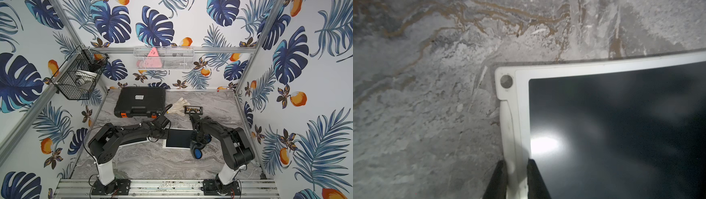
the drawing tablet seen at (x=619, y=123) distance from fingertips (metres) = 0.08
